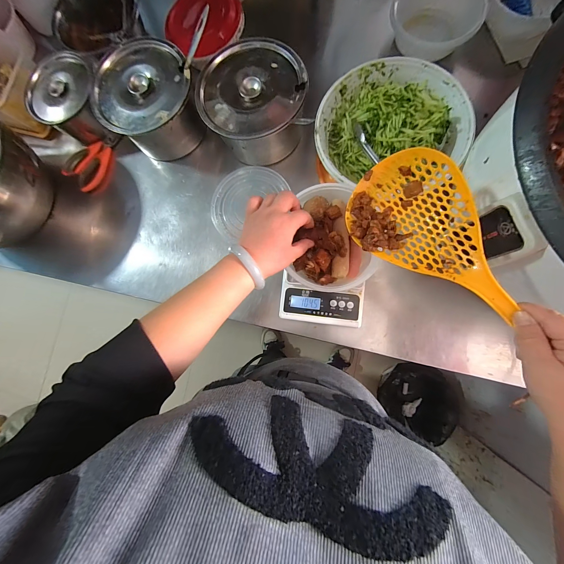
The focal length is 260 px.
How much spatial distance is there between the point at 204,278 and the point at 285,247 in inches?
4.35

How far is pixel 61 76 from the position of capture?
51.7 centimetres

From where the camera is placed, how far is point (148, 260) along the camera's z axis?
0.557m

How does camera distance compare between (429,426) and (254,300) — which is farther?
(429,426)

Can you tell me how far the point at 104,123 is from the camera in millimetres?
484

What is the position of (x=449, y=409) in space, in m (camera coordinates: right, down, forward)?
(0.639, 0.488, 0.992)

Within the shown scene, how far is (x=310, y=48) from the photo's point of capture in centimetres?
72.4

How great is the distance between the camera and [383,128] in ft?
1.414

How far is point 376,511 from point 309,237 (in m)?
0.309

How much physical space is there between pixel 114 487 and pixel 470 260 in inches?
14.02

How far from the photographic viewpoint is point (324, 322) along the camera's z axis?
1.598 ft

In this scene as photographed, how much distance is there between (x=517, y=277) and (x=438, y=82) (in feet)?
1.148

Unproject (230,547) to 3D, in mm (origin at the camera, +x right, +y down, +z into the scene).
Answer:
(-26, 137, 134)

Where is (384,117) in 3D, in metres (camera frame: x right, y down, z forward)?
(0.170, -0.273, 0.432)

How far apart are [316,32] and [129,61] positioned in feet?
1.690

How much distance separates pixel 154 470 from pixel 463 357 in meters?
0.498

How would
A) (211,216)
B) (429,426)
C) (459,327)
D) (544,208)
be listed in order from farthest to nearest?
1. (429,426)
2. (211,216)
3. (459,327)
4. (544,208)

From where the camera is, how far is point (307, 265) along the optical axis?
0.385m

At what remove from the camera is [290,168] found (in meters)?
0.625

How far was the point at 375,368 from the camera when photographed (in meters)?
1.259

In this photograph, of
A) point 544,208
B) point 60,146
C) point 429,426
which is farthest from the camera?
point 429,426

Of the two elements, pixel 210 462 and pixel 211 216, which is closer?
pixel 210 462

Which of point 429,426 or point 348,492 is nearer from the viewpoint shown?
point 348,492
